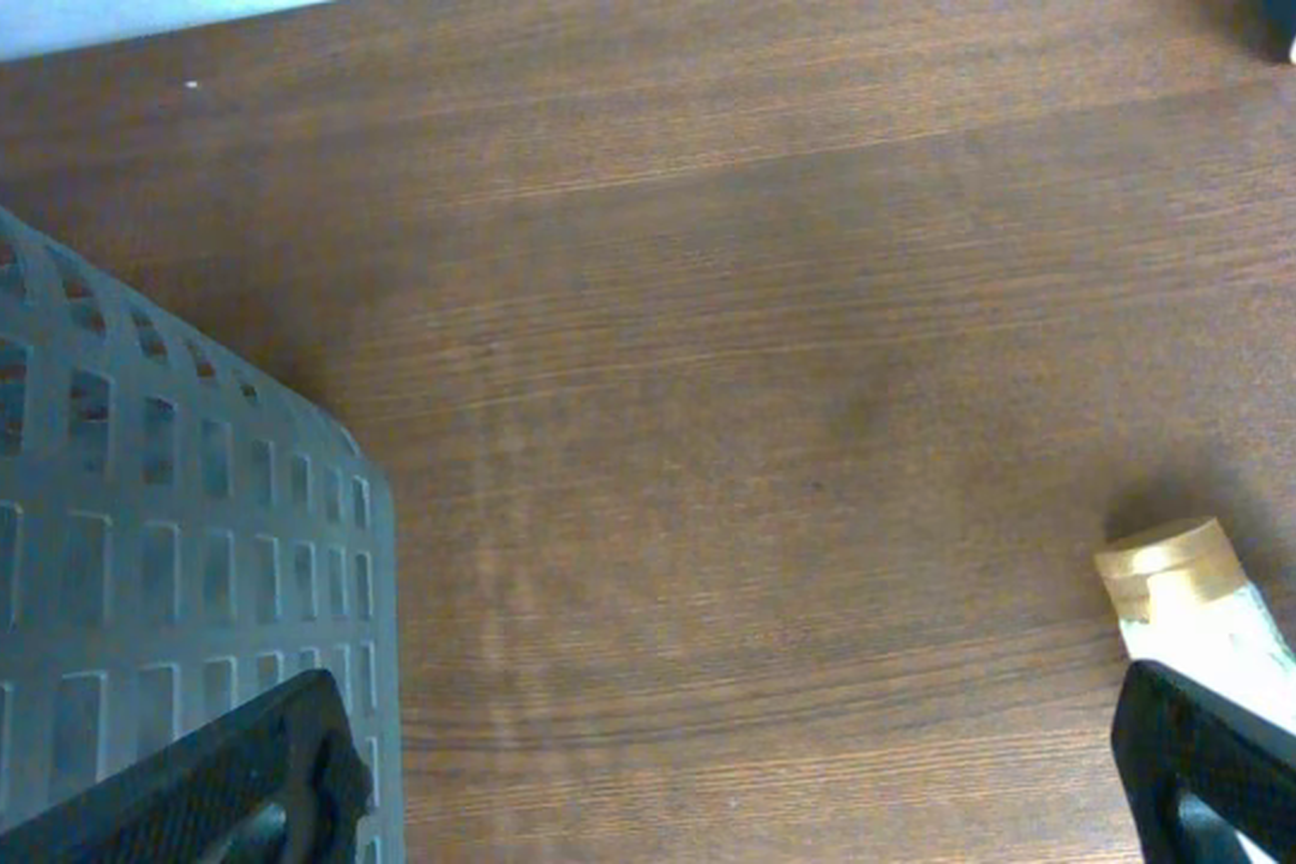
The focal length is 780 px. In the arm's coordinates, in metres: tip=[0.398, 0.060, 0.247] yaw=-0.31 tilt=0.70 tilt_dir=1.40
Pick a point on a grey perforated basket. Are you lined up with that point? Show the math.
Grey perforated basket: at (183, 505)
Going straight down, the gripper lands at: (803, 647)
Offset right in the picture ≈ -0.167 m
Offset up in the picture ≈ 0.041 m
Picture right, in the arm's axes = (cos(yaw), sin(yaw)) = (cos(-0.31), sin(-0.31)) = (0.952, -0.305)
Picture up, in the arm's axes = (-sin(yaw), cos(yaw)) = (0.305, 0.952)
Move = offset right × picture right + offset up × picture up = -0.167 × (0.952, -0.305) + 0.041 × (0.305, 0.952) = (-0.146, 0.090) m
New position = tip + move = (0.398, 0.060) + (-0.146, 0.090) = (0.252, 0.150) m
Length of the move = √((-0.146)² + 0.090²) = 0.172 m
Lined up (within 0.02 m)? 0.172 ≥ 0.02, so no
